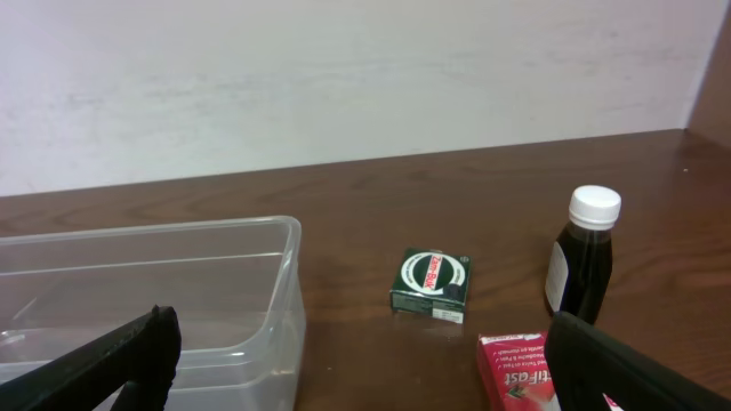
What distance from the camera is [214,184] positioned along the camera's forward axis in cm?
58.3

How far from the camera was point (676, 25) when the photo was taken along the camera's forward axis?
53.0 cm

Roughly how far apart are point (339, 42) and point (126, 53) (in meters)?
0.299

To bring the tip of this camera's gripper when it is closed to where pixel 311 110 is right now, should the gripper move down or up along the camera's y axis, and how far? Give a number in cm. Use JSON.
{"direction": "up", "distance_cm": 17.8}

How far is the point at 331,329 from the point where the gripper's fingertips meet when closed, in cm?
23.2

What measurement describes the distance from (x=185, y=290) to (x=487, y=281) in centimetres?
27.3

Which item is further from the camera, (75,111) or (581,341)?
(75,111)

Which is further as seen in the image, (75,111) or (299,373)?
(75,111)

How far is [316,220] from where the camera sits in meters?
0.464

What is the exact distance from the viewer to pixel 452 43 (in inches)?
20.77

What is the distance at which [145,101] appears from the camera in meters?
0.549

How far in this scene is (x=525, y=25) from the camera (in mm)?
520

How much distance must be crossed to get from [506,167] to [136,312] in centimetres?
48.9

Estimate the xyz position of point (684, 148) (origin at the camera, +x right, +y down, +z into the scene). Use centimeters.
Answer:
(47.6, -8.1, 54.2)

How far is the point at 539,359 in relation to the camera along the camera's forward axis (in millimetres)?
234

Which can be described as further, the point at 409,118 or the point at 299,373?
the point at 409,118

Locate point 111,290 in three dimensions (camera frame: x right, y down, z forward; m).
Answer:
(-0.218, 0.075, 0.320)

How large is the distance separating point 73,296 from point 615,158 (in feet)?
2.209

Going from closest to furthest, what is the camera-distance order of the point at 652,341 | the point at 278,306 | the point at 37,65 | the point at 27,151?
the point at 278,306 → the point at 652,341 → the point at 37,65 → the point at 27,151

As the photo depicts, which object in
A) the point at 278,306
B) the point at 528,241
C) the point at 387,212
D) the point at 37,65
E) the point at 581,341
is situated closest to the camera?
the point at 581,341

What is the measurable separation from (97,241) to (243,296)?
124 millimetres

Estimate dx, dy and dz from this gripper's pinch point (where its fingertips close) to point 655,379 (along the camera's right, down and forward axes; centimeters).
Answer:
(5.0, -0.5, -3.2)

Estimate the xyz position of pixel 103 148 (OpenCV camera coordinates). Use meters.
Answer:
(-0.412, -0.088, 0.584)

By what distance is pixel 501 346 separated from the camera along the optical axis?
0.800 feet

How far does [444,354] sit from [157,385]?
238mm

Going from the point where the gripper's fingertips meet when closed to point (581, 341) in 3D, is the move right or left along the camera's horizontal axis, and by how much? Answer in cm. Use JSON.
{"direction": "right", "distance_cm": 4.9}

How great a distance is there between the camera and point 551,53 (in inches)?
21.29
